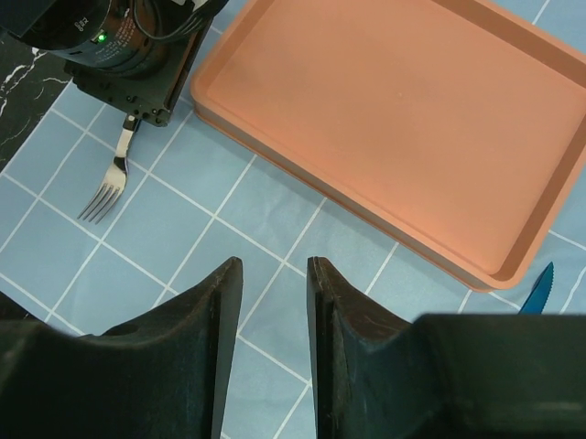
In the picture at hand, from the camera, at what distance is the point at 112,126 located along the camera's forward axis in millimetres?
367

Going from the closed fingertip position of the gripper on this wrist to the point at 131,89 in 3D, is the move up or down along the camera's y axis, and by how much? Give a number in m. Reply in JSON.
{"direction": "up", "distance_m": 0.115}

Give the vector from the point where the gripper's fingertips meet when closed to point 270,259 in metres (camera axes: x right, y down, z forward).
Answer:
(-0.014, 0.018, 0.197)

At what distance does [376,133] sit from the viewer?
34.6cm

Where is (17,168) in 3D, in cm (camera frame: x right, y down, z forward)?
(-28.3, -5.6, 36.6)

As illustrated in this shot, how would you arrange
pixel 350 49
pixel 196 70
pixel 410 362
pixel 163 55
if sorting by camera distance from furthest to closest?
pixel 350 49 → pixel 196 70 → pixel 163 55 → pixel 410 362

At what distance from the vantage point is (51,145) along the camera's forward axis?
0.367 meters

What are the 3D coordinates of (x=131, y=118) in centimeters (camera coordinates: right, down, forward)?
(-16.1, -10.4, 35.5)

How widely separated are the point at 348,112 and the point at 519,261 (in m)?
0.203

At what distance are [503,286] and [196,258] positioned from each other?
0.908 feet

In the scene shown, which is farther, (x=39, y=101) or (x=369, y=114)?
(x=39, y=101)

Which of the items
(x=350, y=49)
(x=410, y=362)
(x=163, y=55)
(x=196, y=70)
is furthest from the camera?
(x=350, y=49)

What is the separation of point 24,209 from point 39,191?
0.94 inches

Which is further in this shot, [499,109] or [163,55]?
[499,109]

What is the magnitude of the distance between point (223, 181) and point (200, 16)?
0.489 ft

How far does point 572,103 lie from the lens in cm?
34.2

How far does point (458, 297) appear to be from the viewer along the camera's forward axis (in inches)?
13.25

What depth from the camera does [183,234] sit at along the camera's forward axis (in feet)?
1.155

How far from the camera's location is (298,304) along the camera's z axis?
0.341 meters

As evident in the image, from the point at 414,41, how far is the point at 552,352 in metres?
0.389

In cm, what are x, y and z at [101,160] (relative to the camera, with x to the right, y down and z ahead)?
(-19.6, -6.4, 36.3)

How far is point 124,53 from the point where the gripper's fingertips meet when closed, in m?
0.154

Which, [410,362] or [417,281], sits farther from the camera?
[417,281]

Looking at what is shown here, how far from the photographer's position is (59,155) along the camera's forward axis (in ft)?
1.199

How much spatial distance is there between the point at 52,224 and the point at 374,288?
32.5 centimetres

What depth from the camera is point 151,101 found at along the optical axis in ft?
0.866

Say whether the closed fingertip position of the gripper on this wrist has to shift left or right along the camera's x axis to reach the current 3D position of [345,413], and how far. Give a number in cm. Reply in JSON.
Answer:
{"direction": "right", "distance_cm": 1.9}
